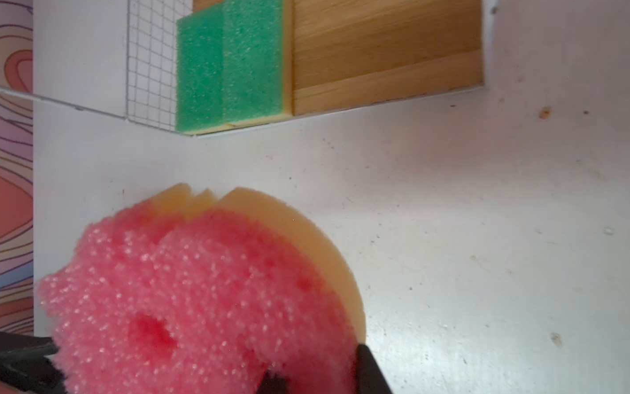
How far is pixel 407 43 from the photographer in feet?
0.735

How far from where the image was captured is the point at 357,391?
7.9 cm

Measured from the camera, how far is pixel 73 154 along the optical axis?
504 mm

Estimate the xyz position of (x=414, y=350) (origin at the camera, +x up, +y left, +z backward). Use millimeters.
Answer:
(-112, -78, -234)

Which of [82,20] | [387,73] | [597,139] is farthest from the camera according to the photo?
[82,20]

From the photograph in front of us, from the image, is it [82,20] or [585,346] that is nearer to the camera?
[585,346]

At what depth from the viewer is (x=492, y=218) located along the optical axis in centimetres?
20.7

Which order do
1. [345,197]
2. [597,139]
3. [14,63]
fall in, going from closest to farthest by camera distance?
[597,139] < [345,197] < [14,63]

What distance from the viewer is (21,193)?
0.611 metres

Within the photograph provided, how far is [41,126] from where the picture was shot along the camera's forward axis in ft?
1.855

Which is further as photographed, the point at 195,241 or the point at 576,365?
the point at 576,365

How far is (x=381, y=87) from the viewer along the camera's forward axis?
23.5cm

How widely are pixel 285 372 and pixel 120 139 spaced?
46.9 cm

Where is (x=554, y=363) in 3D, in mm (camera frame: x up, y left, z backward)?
(-100, -155, -190)

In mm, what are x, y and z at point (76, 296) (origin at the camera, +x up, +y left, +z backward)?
(-29, 74, -94)

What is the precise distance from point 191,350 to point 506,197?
0.685 ft

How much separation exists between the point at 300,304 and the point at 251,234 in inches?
0.85

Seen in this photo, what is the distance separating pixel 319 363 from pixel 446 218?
177 mm

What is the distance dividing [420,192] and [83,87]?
1.816ft

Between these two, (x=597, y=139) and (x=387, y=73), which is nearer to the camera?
(x=597, y=139)

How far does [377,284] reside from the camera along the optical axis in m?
0.248

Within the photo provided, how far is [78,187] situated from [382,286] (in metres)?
0.519

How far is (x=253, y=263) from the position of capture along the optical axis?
7.8 cm
